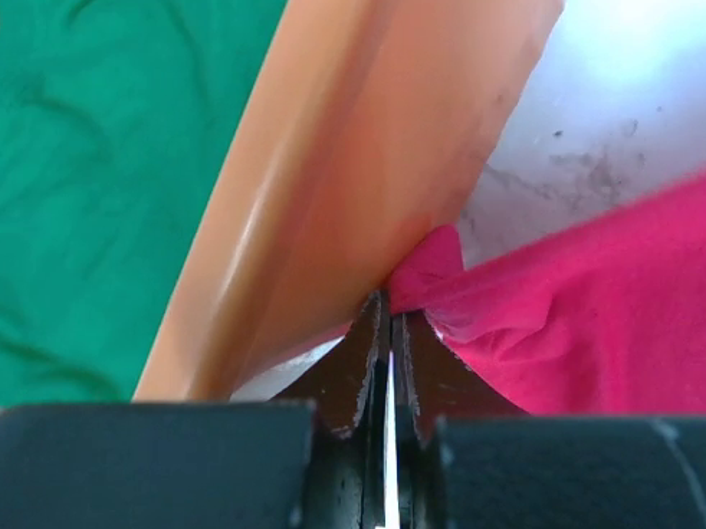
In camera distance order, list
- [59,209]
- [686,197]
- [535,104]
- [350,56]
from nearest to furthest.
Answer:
[350,56]
[686,197]
[535,104]
[59,209]

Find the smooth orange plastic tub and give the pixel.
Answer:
(364, 104)

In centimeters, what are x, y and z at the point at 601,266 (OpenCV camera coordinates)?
(8.6, 0.1, 18.9)

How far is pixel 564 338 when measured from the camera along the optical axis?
0.636 ft

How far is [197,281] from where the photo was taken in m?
0.073

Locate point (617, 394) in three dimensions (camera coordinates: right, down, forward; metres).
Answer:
(0.091, 0.045, 0.188)

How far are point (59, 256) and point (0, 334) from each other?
4.8 cm

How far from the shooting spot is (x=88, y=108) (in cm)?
24.3

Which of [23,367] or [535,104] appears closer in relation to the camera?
[535,104]

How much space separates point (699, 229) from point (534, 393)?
3.13 inches

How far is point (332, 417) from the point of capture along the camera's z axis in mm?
75

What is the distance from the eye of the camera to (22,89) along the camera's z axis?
0.824ft

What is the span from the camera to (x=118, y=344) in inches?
8.83

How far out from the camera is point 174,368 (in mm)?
76

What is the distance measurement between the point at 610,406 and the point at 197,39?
0.664ft

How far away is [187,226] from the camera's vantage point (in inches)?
8.24

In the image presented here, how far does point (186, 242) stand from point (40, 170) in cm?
8.9

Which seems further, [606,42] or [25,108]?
[25,108]
